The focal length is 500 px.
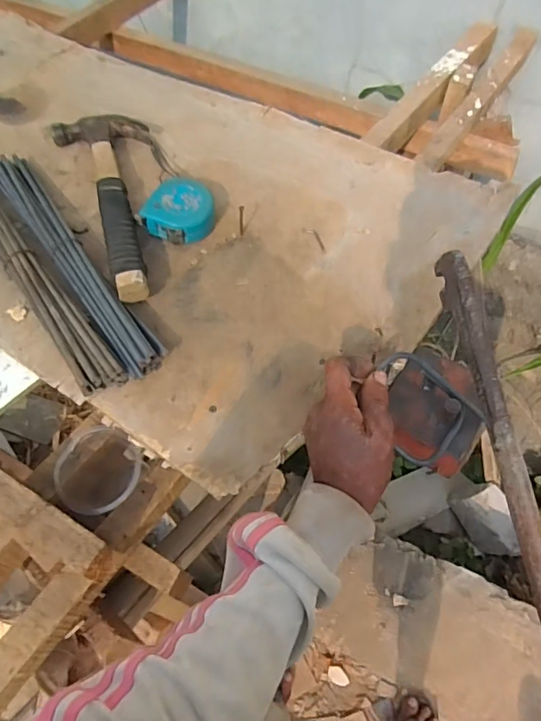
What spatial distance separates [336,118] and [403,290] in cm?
59.0

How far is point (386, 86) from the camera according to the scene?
45.15 inches

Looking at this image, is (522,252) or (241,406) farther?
(522,252)

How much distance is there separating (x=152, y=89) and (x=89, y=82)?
112mm

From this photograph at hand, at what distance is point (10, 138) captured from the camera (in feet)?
2.394

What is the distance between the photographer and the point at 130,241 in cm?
56.3

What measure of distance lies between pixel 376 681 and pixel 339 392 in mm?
1092

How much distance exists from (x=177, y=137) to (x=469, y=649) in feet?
4.302

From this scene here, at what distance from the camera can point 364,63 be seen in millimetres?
1162

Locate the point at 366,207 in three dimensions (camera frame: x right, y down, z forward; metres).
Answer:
(0.120, -0.191, 0.620)

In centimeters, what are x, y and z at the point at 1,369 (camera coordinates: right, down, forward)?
(-29.2, 1.0, 54.0)

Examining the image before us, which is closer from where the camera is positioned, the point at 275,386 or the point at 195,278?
the point at 275,386

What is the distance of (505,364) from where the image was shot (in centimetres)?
154.4

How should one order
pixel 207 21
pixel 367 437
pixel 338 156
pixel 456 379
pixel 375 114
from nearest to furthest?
pixel 367 437, pixel 456 379, pixel 338 156, pixel 375 114, pixel 207 21

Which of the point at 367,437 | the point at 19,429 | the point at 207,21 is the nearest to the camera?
the point at 367,437

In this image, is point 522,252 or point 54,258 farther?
point 522,252

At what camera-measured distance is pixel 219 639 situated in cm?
33.8

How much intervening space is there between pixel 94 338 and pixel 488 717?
126.1 centimetres

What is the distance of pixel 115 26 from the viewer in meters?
1.172

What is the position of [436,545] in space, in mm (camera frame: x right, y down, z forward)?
(582, 648, 1740)

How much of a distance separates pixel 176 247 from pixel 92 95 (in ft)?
1.193

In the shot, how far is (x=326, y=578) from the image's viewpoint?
1.228 ft

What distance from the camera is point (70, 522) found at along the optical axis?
46.0cm
